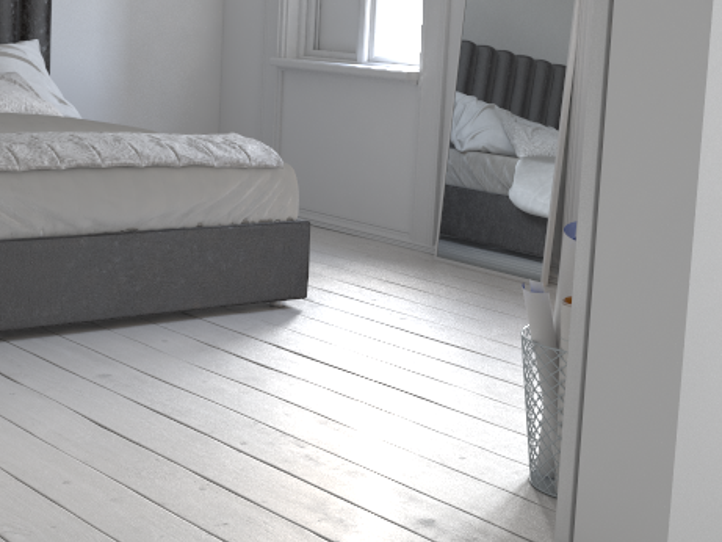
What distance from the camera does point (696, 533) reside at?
101 inches

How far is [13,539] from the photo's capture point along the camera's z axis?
278cm

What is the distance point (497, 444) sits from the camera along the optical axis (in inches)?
139

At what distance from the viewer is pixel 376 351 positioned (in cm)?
444

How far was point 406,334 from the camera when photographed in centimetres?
471

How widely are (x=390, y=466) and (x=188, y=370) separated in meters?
0.99

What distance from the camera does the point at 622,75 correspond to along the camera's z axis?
2.52m

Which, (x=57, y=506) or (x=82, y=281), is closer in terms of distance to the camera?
(x=57, y=506)

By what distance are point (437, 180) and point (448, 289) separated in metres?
0.91

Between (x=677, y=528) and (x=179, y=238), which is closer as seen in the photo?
(x=677, y=528)

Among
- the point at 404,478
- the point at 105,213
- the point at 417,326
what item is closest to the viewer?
the point at 404,478

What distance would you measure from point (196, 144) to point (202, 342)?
2.36 feet

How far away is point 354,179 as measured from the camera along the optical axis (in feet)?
22.3

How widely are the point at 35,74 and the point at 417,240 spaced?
1.86m

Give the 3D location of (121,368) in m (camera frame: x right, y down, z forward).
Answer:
(-0.69, 0.28, 4.09)

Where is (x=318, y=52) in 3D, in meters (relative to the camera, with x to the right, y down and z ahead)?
(-0.22, -1.12, 7.10)

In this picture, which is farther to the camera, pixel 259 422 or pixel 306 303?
pixel 306 303

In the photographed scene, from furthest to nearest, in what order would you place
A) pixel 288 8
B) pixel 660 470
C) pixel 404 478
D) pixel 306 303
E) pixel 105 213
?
pixel 288 8, pixel 306 303, pixel 105 213, pixel 404 478, pixel 660 470

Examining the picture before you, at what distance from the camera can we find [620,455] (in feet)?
8.51

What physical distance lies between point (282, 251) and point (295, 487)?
74.3 inches

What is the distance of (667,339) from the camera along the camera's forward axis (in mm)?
2483

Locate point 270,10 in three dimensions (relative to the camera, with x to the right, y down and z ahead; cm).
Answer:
(-47, -136, 721)

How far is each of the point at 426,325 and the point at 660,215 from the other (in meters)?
2.42
